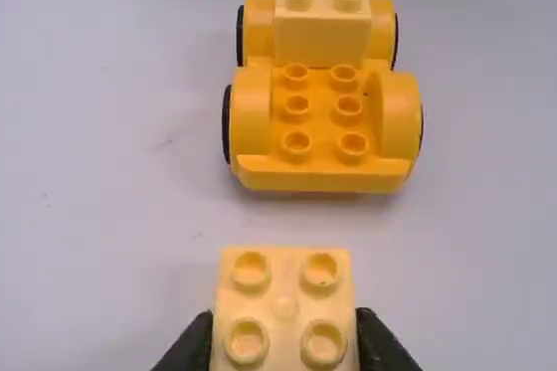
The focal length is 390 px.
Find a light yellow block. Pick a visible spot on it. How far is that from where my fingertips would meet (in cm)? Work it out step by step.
Where the fingertips would meet: at (286, 332), depth ≈ 9.5 cm
Light yellow block: at (322, 16), depth ≈ 12.4 cm
Forward = object depth − fingertip depth = 12.4 − 9.5 = 2.9 cm
Right of the fingertips ≈ 1.2 cm
Down from the fingertips ≈ -9.1 cm
Total distance = √(forward² + right² + down²) = √(2.9² + 1.2² + (-9.1)²) = 9.6 cm
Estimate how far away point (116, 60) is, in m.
0.171
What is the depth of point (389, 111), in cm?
11.3
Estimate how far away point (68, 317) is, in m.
0.105
